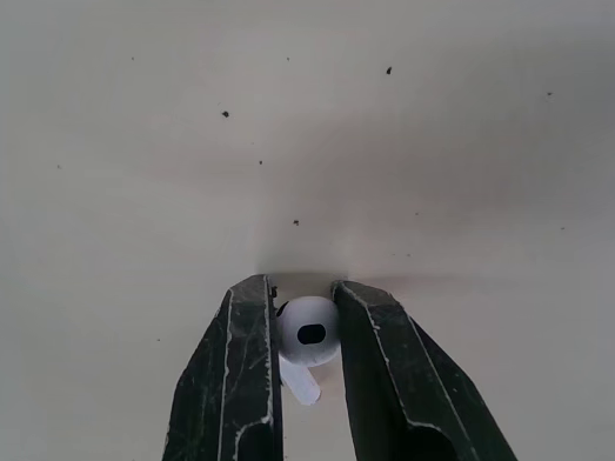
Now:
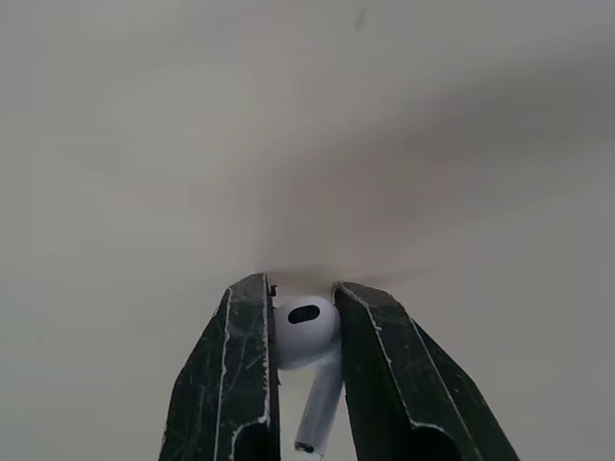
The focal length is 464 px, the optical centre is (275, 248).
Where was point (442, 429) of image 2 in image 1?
on the gripper
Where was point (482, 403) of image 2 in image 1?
on the gripper
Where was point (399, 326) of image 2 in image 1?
on the gripper
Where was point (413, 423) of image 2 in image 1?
on the gripper
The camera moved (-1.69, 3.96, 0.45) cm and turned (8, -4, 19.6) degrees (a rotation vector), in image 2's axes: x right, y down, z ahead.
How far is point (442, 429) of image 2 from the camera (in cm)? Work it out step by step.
Match in image 1: it moves with the camera, so can't triangulate
Depth ≈ 5.9 cm
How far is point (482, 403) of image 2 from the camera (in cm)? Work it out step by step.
Match in image 1: it moves with the camera, so can't triangulate
Depth ≈ 6.3 cm
